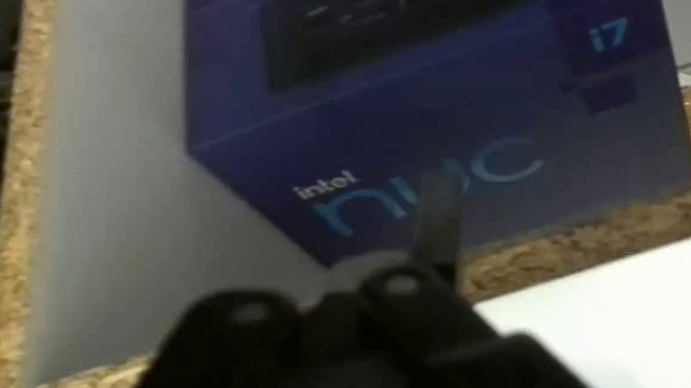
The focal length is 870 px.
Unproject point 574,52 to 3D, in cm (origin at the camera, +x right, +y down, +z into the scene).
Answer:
(8.0, -5.0, 29.7)

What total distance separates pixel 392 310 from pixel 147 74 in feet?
0.74

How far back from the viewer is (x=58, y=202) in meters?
0.25

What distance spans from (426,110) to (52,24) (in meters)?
0.12

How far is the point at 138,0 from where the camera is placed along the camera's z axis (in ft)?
1.10

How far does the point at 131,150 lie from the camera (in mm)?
293

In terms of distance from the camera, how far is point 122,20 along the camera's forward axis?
31.8cm

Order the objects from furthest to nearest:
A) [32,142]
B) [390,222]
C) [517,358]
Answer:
1. [390,222]
2. [32,142]
3. [517,358]

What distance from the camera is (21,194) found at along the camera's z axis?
0.816 ft

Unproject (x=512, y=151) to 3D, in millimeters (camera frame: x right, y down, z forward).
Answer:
(64, -16, 329)

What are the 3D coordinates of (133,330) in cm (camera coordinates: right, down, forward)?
(-5.7, 3.8, 25.6)

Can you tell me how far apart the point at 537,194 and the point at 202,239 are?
0.13 meters

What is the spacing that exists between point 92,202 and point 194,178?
2.23 inches

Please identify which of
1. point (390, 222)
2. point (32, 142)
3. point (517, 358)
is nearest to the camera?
point (517, 358)

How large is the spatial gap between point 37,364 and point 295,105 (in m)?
0.13

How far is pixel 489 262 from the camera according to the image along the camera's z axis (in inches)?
6.98

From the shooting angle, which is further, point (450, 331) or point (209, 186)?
point (209, 186)

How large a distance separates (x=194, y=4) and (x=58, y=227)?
14.0cm

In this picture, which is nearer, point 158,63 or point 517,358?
point 517,358

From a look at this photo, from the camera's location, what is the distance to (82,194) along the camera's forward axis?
26.3 centimetres

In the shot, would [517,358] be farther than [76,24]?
No

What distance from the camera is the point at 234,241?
0.32 meters

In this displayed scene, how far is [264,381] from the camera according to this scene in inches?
4.22
